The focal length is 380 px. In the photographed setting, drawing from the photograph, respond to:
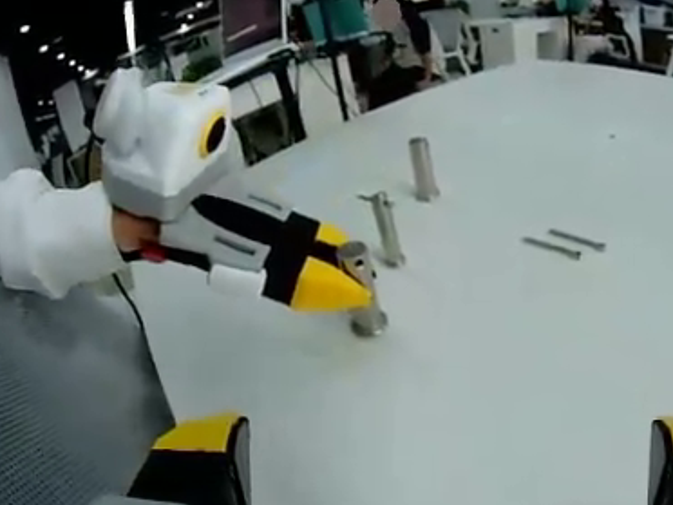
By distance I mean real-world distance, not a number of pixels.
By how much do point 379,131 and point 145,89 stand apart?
1.662ft

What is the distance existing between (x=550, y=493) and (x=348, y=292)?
6.08 inches

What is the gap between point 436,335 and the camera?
0.241m

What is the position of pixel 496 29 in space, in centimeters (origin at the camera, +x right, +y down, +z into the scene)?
(130.1, -200.0, 278.8)

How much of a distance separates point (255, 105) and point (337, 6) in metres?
0.656

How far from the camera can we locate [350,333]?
267 millimetres

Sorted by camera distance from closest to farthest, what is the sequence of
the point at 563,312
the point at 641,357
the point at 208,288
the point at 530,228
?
the point at 641,357
the point at 563,312
the point at 530,228
the point at 208,288

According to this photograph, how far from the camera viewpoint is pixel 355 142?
0.615 metres

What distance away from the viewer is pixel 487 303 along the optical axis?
25.0 centimetres

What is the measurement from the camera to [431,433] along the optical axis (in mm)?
185

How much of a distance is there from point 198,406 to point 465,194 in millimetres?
319

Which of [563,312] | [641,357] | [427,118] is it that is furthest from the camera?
[427,118]

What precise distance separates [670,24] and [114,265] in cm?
561.4

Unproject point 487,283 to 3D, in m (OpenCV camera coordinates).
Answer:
(0.109, 0.023, 0.265)

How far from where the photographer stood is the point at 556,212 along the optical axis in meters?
0.308

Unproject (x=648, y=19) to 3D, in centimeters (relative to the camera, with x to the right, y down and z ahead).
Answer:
(371.5, -310.2, 300.9)

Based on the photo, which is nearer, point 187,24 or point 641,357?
point 641,357

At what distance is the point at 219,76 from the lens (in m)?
0.656

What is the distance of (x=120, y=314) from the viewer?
0.359 meters

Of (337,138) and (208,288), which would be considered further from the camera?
(337,138)

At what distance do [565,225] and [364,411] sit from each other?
9.06 inches

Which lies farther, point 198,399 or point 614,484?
point 198,399

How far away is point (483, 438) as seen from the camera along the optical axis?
17.2 centimetres
